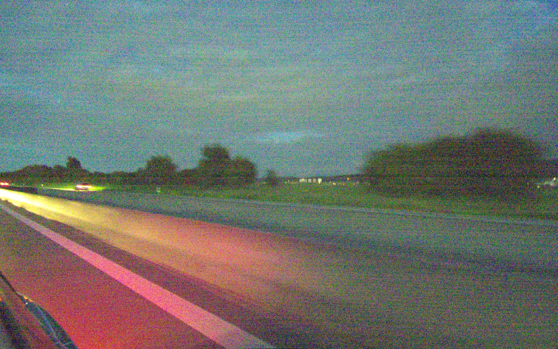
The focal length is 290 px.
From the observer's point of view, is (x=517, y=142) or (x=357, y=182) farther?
(x=357, y=182)

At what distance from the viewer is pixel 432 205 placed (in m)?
20.6

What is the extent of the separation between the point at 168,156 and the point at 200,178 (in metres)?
18.2

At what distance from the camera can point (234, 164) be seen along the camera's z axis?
40559mm

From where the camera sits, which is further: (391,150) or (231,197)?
(231,197)

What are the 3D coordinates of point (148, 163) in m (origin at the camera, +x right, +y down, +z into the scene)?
(-26.23, -2.05, 60.18)

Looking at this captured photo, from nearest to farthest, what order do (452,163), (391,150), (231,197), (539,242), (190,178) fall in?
(539,242) → (452,163) → (391,150) → (231,197) → (190,178)

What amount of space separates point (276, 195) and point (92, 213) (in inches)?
918

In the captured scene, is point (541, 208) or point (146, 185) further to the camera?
point (146, 185)

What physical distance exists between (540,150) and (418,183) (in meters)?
7.88

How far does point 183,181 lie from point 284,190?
939 inches

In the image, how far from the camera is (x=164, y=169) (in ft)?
184

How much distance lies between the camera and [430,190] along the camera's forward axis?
23727 mm

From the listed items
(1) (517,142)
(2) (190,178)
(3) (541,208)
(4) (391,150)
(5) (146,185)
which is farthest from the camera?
(5) (146,185)

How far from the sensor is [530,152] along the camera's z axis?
19794 millimetres

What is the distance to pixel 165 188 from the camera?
2119 inches

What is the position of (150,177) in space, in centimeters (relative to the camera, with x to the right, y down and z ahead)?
(-2522, 71, 5910)

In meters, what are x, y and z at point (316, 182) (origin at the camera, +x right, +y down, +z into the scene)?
(5.34, 1.11, 36.65)

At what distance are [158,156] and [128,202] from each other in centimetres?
4925

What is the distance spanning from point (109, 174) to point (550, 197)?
8498 centimetres

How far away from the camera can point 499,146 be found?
20.8 metres

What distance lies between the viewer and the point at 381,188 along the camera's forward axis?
1064 inches

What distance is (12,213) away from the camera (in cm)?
1399
